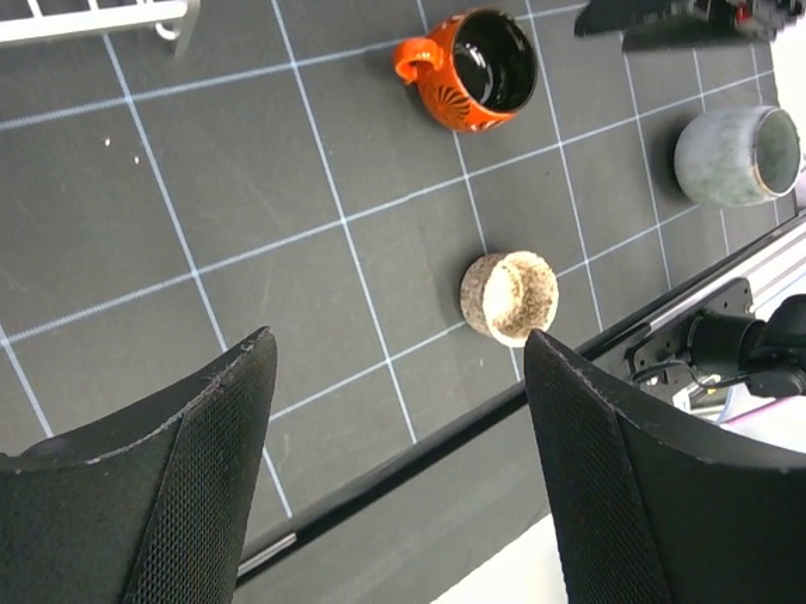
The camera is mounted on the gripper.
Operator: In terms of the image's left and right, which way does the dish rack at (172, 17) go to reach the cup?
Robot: right
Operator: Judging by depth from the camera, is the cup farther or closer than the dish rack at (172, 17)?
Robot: farther
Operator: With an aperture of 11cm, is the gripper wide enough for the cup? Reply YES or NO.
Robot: YES.
